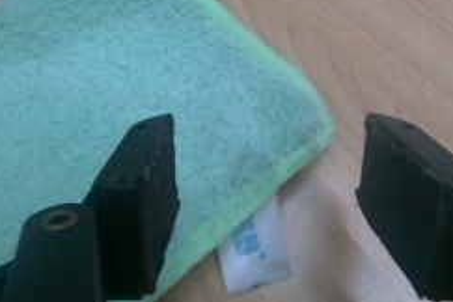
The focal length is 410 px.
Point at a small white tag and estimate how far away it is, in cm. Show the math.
Position in the image: (252, 252)
Endpoints: (246, 219), (259, 286)
Size in the image = sqrt((259 - 246)^2 + (286 - 219)^2) = 68 px
Actual size ≈ 2.1 cm
Depth = focal length * actual size / size in the image = 410 * 2.1 / 68 = 12.7 cm
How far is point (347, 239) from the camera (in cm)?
12.7
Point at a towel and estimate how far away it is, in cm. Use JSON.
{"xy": [107, 47], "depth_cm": 14.7}
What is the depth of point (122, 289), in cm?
7.3
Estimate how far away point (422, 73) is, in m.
0.15
